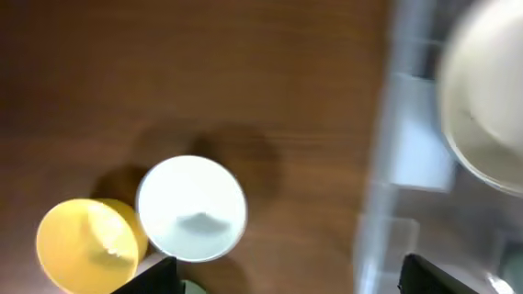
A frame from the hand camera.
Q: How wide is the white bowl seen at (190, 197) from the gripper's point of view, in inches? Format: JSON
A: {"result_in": 4.7}
